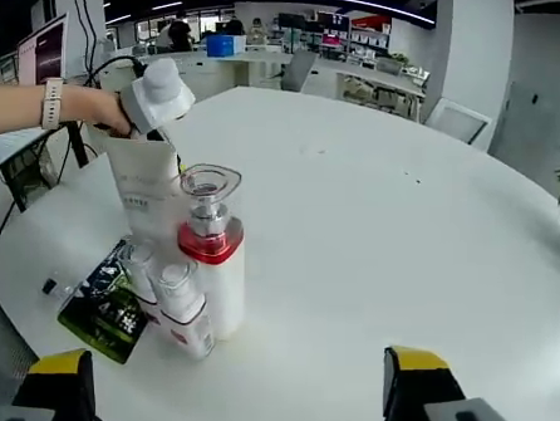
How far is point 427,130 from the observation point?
2.965ft

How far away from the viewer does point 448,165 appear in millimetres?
647

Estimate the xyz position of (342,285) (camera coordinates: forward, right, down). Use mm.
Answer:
(294, 74, 86)

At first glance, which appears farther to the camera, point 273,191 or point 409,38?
point 409,38

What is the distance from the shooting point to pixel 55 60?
0.345m

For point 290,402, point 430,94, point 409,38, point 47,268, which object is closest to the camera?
point 290,402

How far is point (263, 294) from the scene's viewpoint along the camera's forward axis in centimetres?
27.5

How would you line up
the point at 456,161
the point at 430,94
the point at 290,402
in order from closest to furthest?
the point at 290,402 → the point at 456,161 → the point at 430,94

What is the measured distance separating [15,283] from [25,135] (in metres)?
0.340

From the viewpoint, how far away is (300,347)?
0.752 feet

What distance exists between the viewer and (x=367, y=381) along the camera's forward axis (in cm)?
20.3

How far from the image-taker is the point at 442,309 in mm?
274

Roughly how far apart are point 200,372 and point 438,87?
2.825 metres

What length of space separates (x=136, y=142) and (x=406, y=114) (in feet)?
12.532

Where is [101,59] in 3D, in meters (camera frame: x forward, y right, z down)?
(2.613, -2.338, -2.202)

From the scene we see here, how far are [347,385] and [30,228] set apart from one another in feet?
1.748

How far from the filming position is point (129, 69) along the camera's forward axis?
9.148ft

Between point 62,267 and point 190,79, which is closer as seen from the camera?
point 62,267

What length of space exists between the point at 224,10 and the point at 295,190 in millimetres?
5657

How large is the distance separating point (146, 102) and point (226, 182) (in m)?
0.180

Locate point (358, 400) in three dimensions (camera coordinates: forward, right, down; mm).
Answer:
(188, 79, 167)

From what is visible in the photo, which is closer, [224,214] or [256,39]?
[224,214]

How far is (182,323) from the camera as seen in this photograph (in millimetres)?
160
